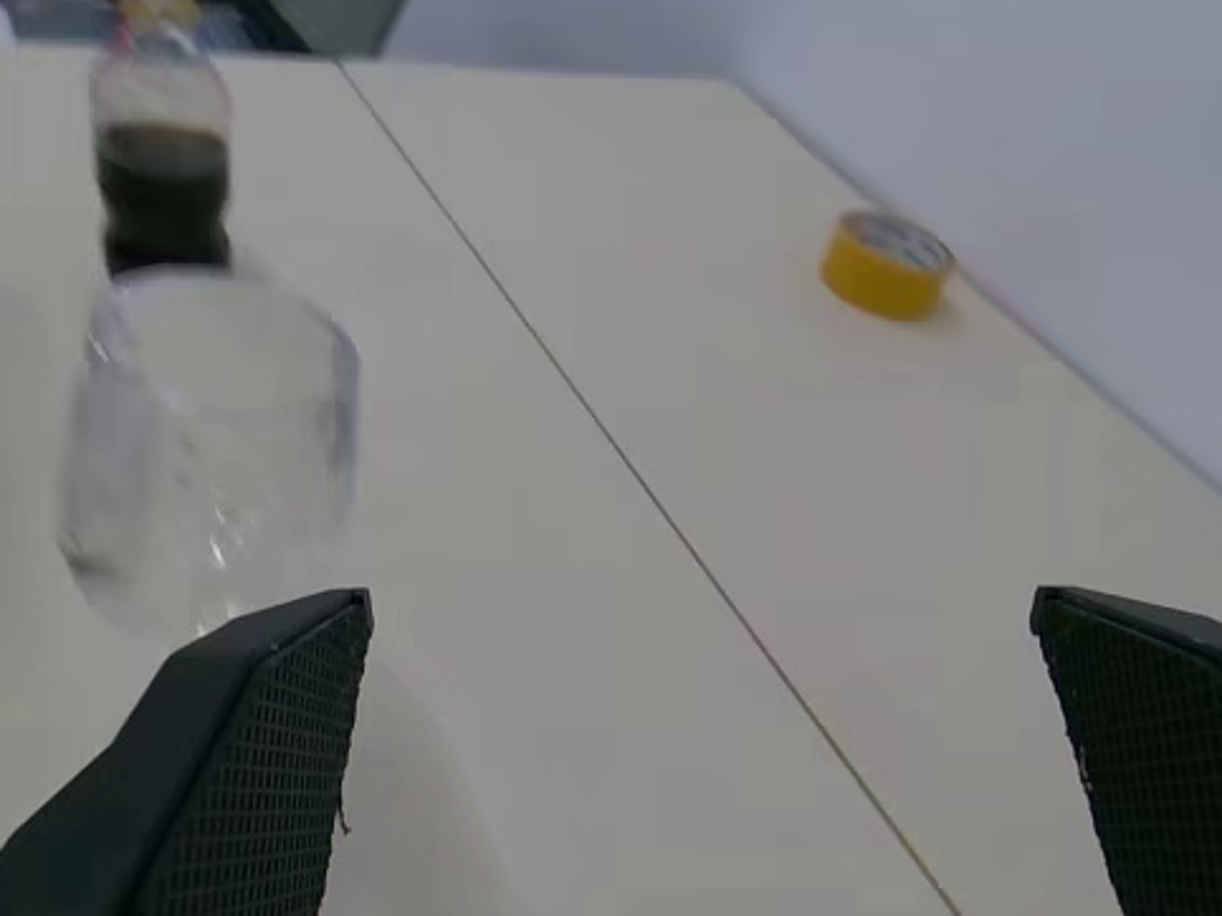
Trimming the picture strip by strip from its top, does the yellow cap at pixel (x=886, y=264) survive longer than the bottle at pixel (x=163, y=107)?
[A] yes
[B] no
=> A
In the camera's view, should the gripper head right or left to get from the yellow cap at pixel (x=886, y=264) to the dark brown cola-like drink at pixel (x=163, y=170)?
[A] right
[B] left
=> B
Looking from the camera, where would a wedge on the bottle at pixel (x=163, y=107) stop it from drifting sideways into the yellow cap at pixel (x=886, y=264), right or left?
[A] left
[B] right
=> B
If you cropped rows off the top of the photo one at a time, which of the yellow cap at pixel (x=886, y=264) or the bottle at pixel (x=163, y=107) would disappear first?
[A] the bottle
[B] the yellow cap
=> A
